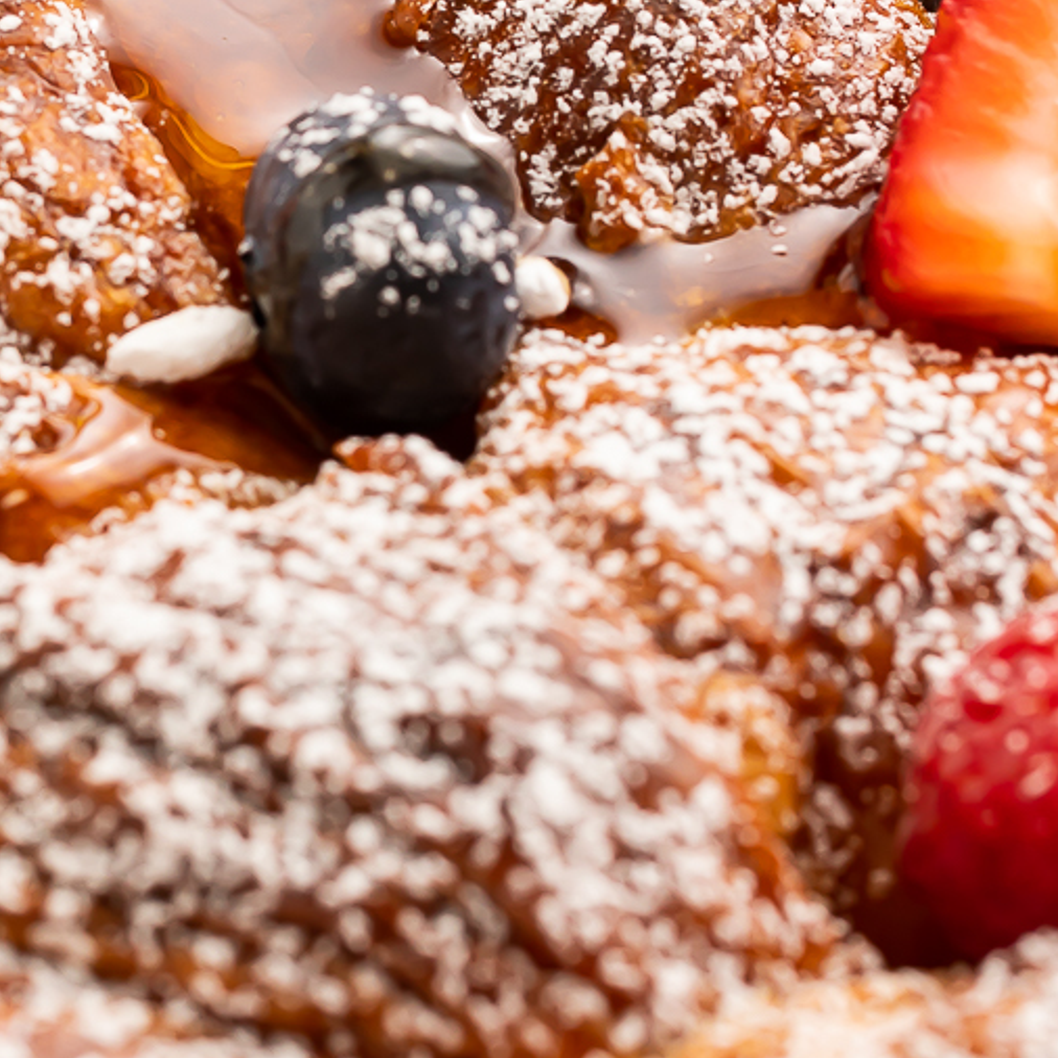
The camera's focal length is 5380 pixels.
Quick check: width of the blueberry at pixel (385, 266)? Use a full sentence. The width across the blueberry at pixel (385, 266) works out to 1.4 centimeters.
